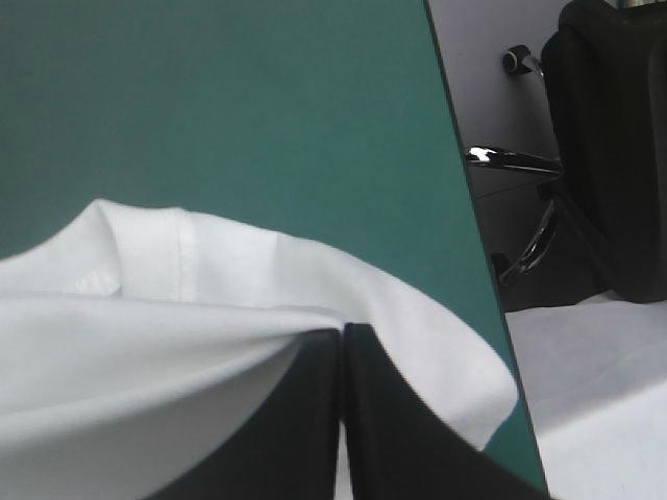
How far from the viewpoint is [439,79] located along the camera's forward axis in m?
0.231

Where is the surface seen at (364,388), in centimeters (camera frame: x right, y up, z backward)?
(0.5, -2.8, -8.9)

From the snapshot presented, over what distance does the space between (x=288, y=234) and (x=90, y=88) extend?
91 mm

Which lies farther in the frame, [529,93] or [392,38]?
[529,93]

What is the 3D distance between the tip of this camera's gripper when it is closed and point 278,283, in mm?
54

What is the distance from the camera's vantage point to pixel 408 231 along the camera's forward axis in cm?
22.3

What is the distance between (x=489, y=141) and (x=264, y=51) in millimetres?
969

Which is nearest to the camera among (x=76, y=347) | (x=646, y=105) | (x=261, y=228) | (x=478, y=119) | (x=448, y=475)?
(x=448, y=475)

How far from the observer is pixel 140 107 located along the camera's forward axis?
195 millimetres

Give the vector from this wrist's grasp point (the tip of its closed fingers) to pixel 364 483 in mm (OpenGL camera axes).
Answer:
(3, 0, 57)

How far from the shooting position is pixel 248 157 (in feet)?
0.673

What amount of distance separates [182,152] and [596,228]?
666 mm

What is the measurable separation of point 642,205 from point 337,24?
0.531 m

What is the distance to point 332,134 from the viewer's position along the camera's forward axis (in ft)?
0.709

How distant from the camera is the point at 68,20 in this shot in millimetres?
190

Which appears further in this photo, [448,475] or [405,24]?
[405,24]

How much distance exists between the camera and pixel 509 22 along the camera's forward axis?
1124 mm

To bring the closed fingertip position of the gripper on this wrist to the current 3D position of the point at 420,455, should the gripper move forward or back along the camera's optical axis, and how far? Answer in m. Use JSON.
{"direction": "back", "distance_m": 0.053}

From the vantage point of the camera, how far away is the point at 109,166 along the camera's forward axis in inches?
7.50

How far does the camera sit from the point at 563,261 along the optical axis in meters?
1.099

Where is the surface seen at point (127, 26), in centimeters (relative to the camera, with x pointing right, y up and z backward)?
(-7.7, 7.5, -19.6)

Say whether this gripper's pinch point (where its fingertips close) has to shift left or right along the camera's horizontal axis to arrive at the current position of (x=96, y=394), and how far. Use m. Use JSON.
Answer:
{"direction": "left", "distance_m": 0.068}

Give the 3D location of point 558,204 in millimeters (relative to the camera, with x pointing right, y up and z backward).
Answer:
(352, 33, -808)

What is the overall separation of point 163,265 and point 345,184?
0.273 ft

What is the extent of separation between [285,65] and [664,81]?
1.762 ft

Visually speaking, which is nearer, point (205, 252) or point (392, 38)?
point (205, 252)

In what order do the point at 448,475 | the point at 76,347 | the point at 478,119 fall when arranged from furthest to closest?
the point at 478,119 > the point at 76,347 > the point at 448,475
